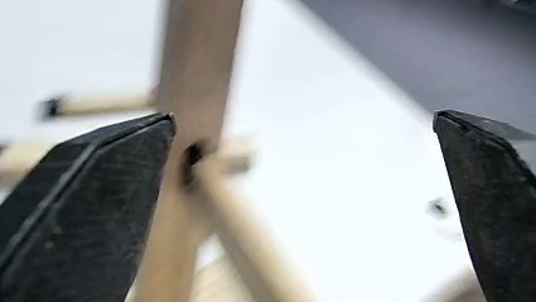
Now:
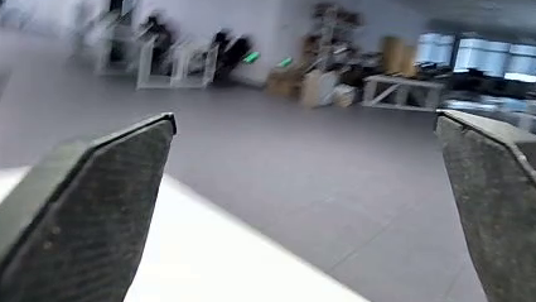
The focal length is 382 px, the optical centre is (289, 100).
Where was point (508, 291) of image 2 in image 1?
on the gripper
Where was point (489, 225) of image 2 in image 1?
on the gripper
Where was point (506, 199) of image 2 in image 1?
on the gripper
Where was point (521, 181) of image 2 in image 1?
on the gripper
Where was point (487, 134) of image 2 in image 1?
on the gripper
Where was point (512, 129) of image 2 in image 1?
on the gripper
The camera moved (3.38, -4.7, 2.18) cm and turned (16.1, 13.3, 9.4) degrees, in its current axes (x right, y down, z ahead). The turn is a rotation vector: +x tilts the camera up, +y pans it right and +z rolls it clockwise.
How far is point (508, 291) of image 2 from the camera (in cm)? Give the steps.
Match in image 1: it moves with the camera, so can't triangulate
Estimated depth ≈ 6.8 cm
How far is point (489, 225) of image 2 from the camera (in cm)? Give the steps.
Match in image 1: it moves with the camera, so can't triangulate
Estimated depth ≈ 7.4 cm
